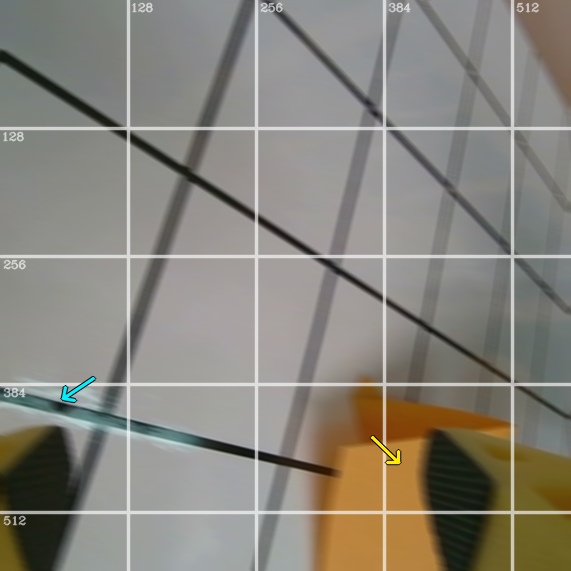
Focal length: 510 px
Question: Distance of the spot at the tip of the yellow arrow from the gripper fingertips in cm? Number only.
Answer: 18.3

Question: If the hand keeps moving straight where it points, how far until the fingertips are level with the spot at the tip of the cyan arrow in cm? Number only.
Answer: 6.6

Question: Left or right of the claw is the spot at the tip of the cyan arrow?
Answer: left

